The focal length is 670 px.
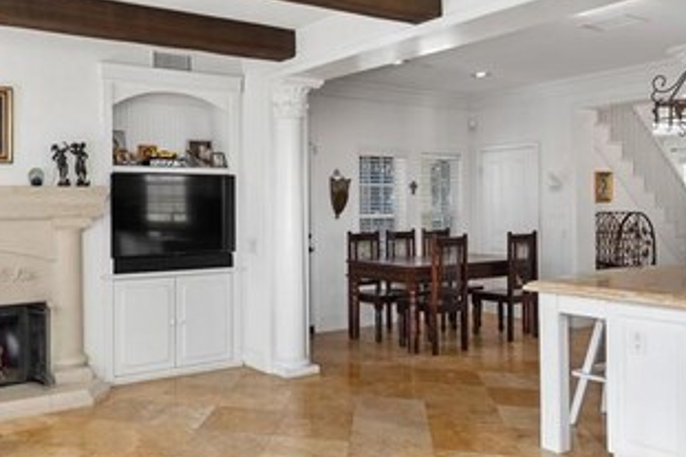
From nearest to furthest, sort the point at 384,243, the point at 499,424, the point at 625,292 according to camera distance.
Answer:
the point at 625,292 < the point at 499,424 < the point at 384,243

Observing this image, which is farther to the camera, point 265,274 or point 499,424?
point 265,274

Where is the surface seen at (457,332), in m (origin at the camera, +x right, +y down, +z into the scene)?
(1.10, 1.05, 7.13)

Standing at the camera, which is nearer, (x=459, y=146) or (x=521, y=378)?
(x=521, y=378)

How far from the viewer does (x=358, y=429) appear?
4.09 metres

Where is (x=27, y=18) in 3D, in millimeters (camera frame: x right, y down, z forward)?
(-1819, -1214, 3573)

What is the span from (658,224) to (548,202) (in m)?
2.68

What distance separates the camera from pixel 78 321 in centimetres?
457

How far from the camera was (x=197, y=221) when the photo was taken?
5307mm

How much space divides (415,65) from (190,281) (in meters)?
2.96

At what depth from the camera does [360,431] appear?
13.3 feet

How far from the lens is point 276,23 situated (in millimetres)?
4698

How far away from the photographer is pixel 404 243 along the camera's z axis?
24.7 ft

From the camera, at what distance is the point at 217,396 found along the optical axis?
4.69 meters

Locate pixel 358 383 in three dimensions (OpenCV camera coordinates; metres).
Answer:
(0.08, 1.16, 5.14)

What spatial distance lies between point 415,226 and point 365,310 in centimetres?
121

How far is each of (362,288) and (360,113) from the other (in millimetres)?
1928

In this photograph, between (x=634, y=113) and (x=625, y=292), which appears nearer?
(x=625, y=292)

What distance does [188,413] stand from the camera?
4262mm

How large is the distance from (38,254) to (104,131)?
1.04 meters

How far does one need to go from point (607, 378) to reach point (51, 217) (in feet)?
11.6

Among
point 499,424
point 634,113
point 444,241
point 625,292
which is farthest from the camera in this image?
point 634,113

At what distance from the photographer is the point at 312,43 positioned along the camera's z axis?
4.81m
